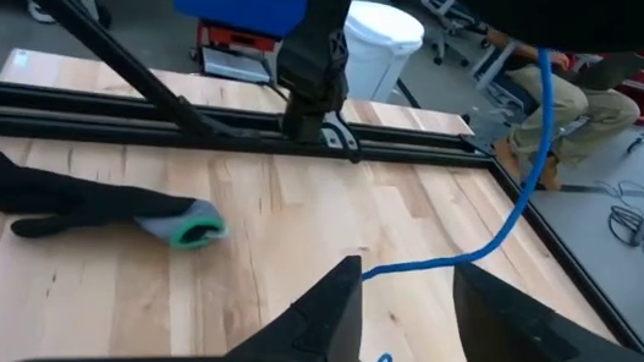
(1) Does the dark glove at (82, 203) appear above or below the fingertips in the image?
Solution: above
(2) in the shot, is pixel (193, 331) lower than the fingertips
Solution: yes
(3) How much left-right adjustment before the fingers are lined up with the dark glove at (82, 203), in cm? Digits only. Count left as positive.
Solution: +28.0
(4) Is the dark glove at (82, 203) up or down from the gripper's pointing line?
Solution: down
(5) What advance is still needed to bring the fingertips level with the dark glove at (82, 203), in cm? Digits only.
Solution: 24.4
